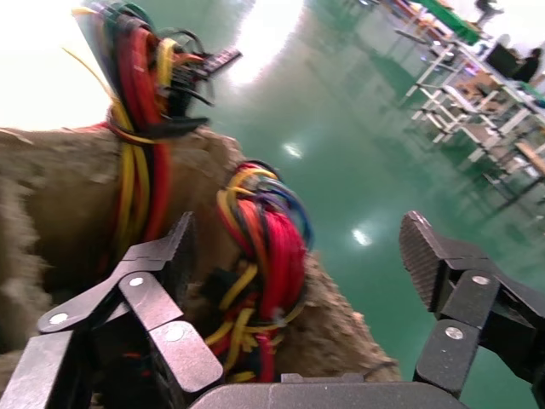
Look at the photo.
Compute the depth difference, the spot at (x=524, y=42) minus the spot at (x=494, y=60). Use metres.
Answer: 3.32
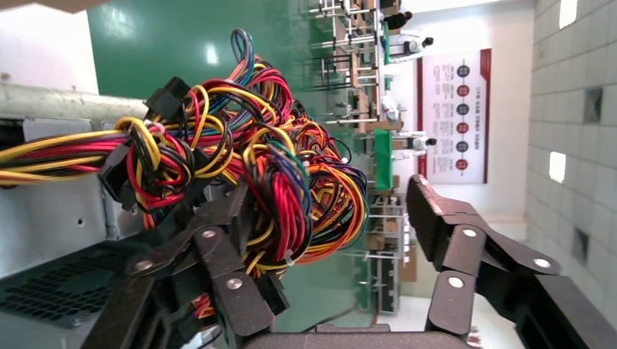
Compute the depth difference, the spot at (x=521, y=235) minus the spot at (x=582, y=240). Use metres.
Answer: 2.44
